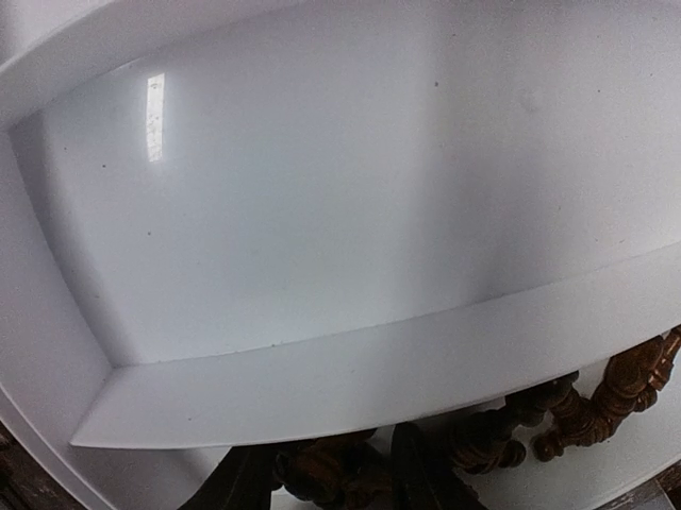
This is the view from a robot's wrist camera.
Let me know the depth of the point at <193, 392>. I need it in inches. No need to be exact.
3 inches
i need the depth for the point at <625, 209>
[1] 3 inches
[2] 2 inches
1
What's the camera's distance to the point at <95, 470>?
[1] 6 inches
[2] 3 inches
2
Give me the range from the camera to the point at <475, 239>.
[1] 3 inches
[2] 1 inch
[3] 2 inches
1
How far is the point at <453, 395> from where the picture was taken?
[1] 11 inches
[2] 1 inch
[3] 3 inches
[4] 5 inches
3
